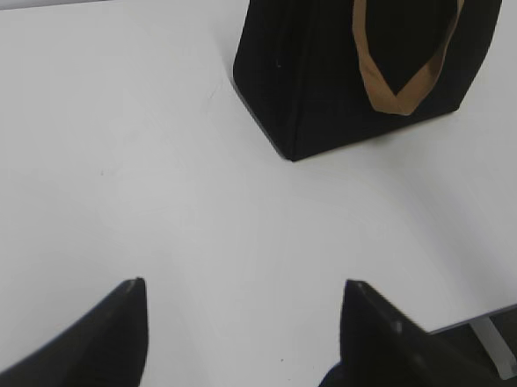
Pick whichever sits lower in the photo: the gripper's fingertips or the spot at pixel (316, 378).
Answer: The spot at pixel (316, 378) is lower in the photo.
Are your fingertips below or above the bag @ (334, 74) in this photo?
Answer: In the photo, the fingertips are below the bag @ (334, 74).
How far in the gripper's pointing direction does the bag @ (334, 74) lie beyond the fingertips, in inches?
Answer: Around 12.6in to go.
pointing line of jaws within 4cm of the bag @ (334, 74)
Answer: No.
